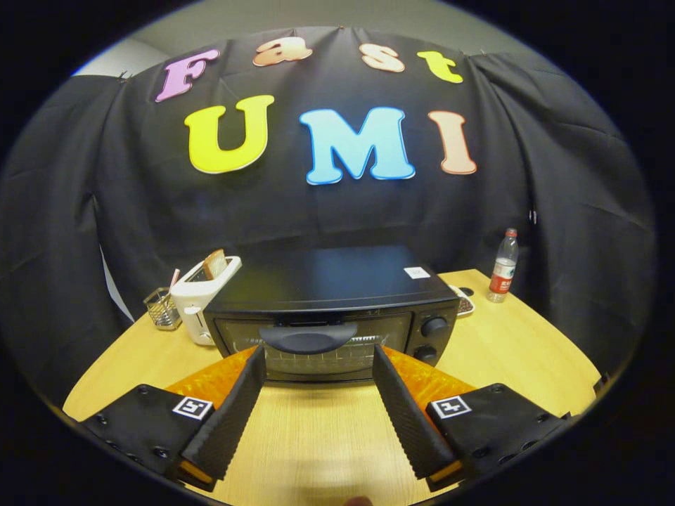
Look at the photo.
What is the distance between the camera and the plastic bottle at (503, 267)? Around 17.9 in
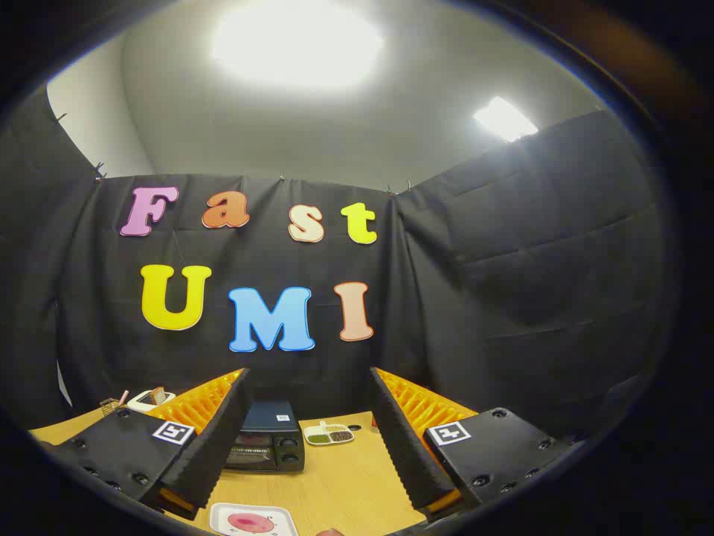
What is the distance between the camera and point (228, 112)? Around 43.8 in
